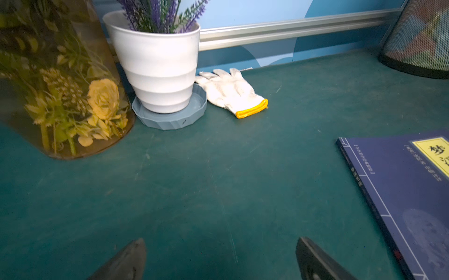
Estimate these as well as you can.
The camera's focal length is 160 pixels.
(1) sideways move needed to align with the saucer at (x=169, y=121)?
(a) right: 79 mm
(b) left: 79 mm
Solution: (b) left: 79 mm
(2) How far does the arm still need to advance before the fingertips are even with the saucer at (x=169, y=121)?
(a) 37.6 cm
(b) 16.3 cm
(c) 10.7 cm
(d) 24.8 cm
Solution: (b) 16.3 cm
